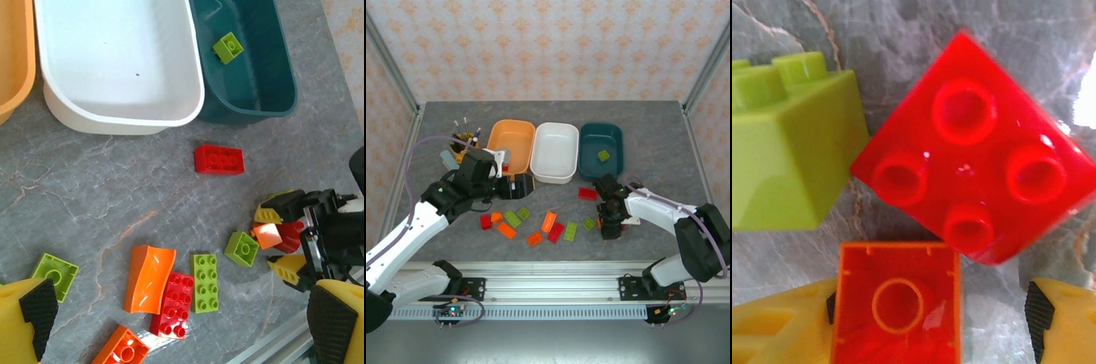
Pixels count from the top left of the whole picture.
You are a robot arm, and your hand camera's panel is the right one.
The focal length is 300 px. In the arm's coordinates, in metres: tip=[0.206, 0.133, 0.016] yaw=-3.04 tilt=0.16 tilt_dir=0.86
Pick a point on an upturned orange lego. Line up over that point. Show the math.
Upturned orange lego: pixel (896, 303)
Where the gripper would land: (939, 282)
Gap right in the image ≈ -0.009 m
Gap up in the image ≈ 0.013 m (measured in the arm's xy plane; from this camera angle, the point appears below the landing spot)
Image right, in the arm's axes = (cos(yaw), sin(yaw)) = (cos(-3.04), sin(-3.04)) = (-0.995, -0.101)
Image up, in the arm's axes = (-sin(yaw), cos(yaw)) = (0.101, -0.995)
Move = gap right × image right + gap up × image up = -0.009 × (-0.995, -0.101) + 0.013 × (0.101, -0.995) = (0.010, -0.012) m
Goal = tip + move = (0.206, 0.133) + (0.010, -0.012) = (0.216, 0.121) m
Distance to move = √(0.010² + (-0.012)²) = 0.016 m
Already lined up (within 0.02 m)? 0.016 < 0.02, so yes
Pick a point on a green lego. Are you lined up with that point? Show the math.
Green lego: pixel (767, 151)
Where the gripper would land: (939, 282)
Gap right in the image ≈ -0.020 m
Gap up in the image ≈ 0.061 m
Image right, in the arm's axes = (cos(yaw), sin(yaw)) = (cos(-3.04), sin(-3.04)) = (-0.995, -0.101)
Image up, in the arm's axes = (-sin(yaw), cos(yaw)) = (0.101, -0.995)
Move = gap right × image right + gap up × image up = -0.020 × (-0.995, -0.101) + 0.061 × (0.101, -0.995) = (0.026, -0.059) m
Goal = tip + move = (0.206, 0.133) + (0.026, -0.059) = (0.232, 0.074) m
Distance to move = √(0.026² + (-0.059)²) = 0.064 m
Lined up (within 0.02 m)? 0.064 ≥ 0.02, so no
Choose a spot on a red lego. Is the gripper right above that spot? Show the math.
Red lego: pixel (983, 182)
Where the gripper would land: (939, 282)
Gap right in the image ≈ 0.009 m
Gap up in the image ≈ 0.050 m
Image right, in the arm's axes = (cos(yaw), sin(yaw)) = (cos(-3.04), sin(-3.04)) = (-0.995, -0.101)
Image up, in the arm's axes = (-sin(yaw), cos(yaw)) = (0.101, -0.995)
Move = gap right × image right + gap up × image up = 0.009 × (-0.995, -0.101) + 0.050 × (0.101, -0.995) = (-0.004, -0.051) m
Goal = tip + move = (0.206, 0.133) + (-0.004, -0.051) = (0.202, 0.082) m
Distance to move = √((-0.004)² + (-0.051)²) = 0.051 m
Lined up (within 0.02 m)? 0.051 ≥ 0.02, so no
